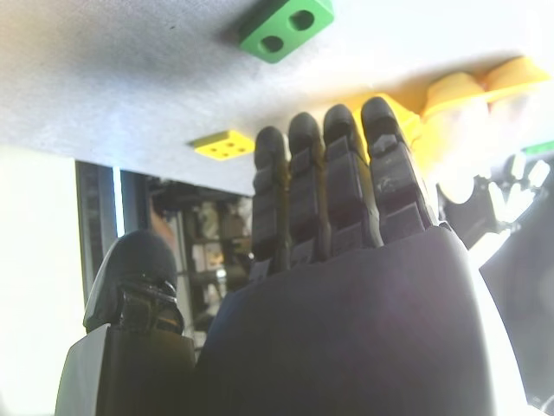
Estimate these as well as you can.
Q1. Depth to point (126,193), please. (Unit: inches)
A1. It's roughly 19.1in from the lens.

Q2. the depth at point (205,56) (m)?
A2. Approximately 0.159m.

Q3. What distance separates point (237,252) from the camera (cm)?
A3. I'd say 157.5cm.

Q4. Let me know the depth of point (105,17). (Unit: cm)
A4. Approximately 12.4cm.

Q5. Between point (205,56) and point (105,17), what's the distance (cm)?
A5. ~4.9cm

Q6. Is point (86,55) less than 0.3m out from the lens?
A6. Yes.

